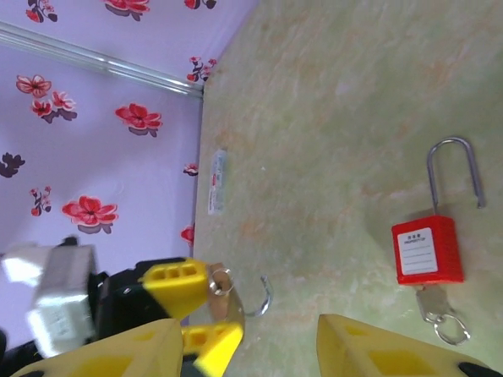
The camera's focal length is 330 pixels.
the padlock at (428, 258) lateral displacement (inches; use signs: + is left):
-5
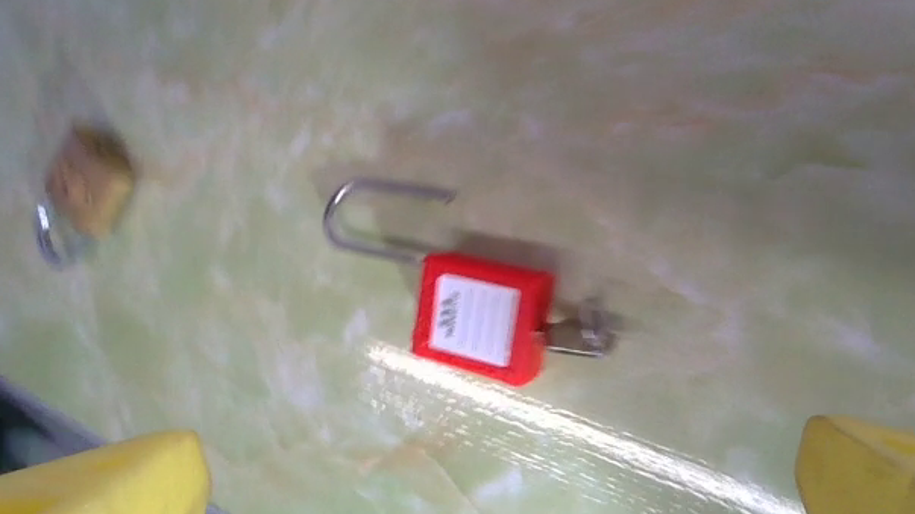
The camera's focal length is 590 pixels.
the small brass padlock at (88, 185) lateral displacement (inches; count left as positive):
+8
